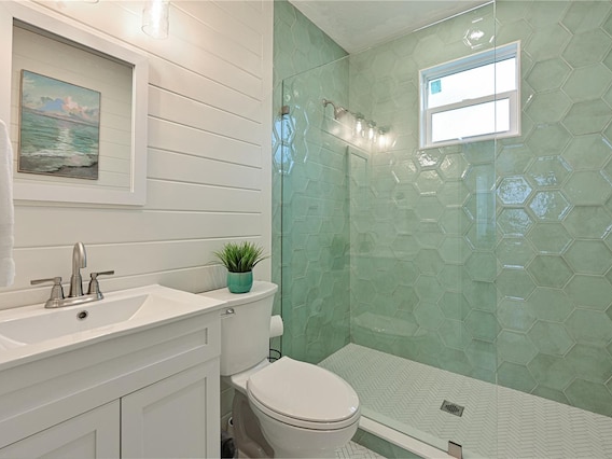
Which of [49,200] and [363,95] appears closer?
[49,200]

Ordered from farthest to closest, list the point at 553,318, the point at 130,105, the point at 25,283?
1. the point at 553,318
2. the point at 130,105
3. the point at 25,283

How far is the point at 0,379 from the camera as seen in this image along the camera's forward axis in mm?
602

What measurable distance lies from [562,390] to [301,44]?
2.79 metres

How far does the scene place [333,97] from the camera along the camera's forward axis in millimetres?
2108

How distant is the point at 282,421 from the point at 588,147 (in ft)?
7.21

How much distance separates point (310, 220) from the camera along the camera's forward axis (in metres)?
2.13

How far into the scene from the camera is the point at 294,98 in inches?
81.1

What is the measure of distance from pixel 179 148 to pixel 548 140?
2146 millimetres

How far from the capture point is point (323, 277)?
218cm

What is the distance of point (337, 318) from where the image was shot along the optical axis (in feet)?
7.29

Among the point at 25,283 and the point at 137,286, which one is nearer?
the point at 25,283

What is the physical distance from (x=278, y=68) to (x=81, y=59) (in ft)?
3.87

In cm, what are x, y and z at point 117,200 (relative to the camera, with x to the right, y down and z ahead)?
(-74, -11, 119)

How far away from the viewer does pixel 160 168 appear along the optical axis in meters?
1.35

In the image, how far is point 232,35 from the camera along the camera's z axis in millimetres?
1686

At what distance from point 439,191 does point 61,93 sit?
1.85m

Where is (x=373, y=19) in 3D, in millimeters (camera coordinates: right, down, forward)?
(481, -1507, 2216)

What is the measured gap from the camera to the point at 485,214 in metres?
1.63

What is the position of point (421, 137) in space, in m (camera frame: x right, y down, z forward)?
(0.72, -0.57, 1.92)

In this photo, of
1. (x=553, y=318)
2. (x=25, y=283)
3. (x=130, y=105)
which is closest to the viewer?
(x=25, y=283)

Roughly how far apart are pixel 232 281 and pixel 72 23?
115cm
